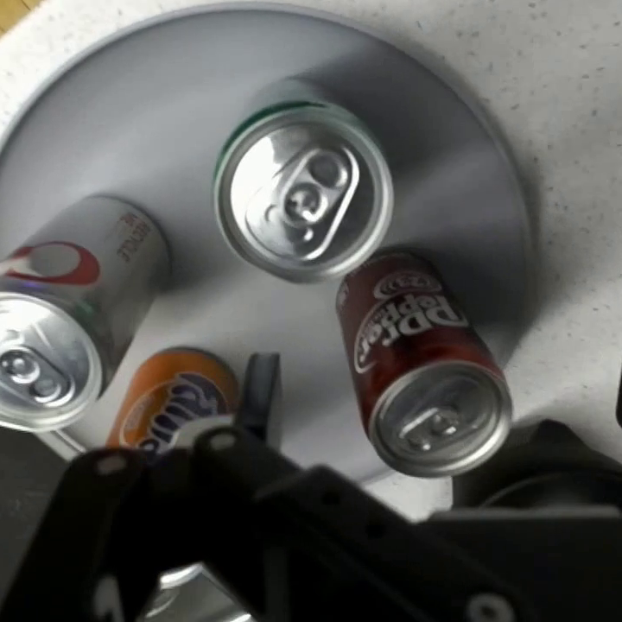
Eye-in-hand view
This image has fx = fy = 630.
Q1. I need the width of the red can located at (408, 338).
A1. 5.2 centimetres.

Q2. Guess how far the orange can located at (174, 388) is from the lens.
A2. 29.5 centimetres.

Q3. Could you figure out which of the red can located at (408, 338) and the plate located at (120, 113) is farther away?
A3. The plate.

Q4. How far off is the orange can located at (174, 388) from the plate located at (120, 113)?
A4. 12.5 centimetres.

